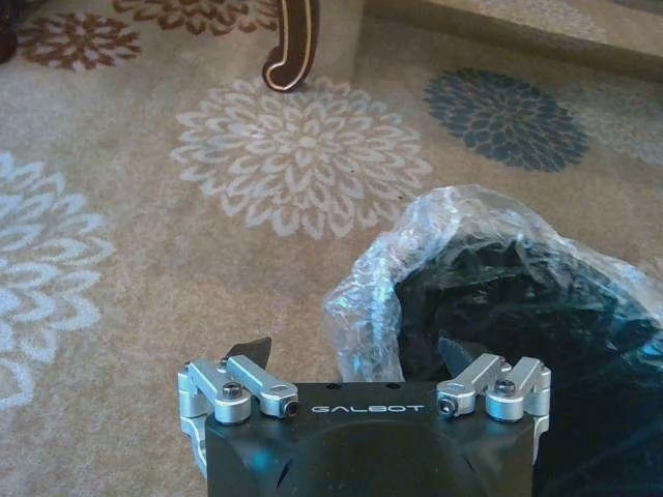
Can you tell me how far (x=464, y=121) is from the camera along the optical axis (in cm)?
86.2

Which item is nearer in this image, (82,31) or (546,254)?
(546,254)

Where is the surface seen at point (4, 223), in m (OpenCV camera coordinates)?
(-0.431, -0.041, 0.531)

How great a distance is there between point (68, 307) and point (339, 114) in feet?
1.87

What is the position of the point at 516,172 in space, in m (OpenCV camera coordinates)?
(0.355, -0.159, 0.786)

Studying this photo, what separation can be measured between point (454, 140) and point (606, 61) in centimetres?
74.5

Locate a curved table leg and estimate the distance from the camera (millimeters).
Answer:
[291,47], 743 millimeters

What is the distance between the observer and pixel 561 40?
1220 mm

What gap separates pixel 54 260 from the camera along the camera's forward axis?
0.51 metres

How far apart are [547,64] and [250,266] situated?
103.1 cm

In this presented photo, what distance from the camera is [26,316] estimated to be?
464mm

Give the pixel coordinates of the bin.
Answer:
[518, 300]

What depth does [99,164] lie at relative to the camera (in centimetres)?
61.9

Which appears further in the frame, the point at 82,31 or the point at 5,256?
the point at 82,31

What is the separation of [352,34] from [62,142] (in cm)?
71.0

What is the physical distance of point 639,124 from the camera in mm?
986

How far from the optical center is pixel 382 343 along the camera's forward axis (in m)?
0.23

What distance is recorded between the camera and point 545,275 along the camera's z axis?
307 mm

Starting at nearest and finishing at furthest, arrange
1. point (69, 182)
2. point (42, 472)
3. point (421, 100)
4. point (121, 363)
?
1. point (42, 472)
2. point (121, 363)
3. point (69, 182)
4. point (421, 100)
